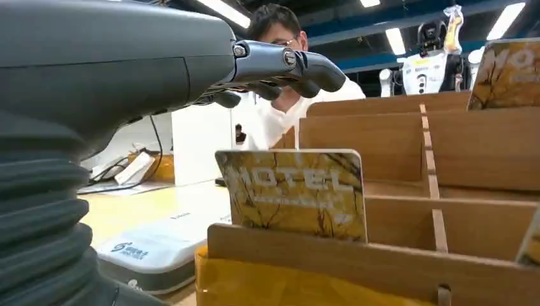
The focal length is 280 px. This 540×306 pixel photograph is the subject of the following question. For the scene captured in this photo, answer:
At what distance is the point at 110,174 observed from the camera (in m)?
0.690

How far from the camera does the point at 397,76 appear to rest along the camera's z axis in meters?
2.066

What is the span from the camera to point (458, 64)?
5.820 ft

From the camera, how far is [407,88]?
190.6 centimetres

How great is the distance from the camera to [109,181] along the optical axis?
0.685 m
